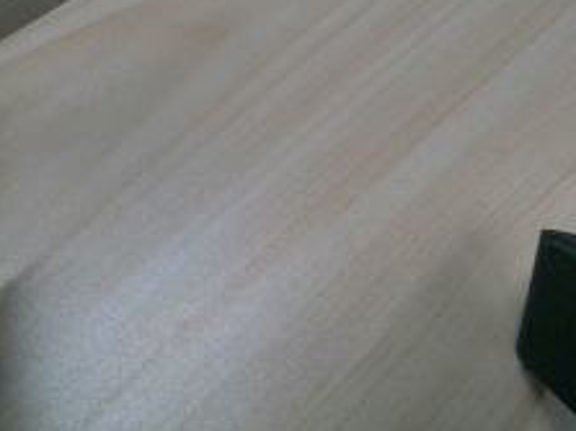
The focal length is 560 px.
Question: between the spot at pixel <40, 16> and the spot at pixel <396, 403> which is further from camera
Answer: spot at pixel <40, 16>

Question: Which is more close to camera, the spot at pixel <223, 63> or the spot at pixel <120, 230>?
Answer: spot at pixel <120, 230>

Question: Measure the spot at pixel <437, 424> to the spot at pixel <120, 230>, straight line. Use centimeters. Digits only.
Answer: 8.8

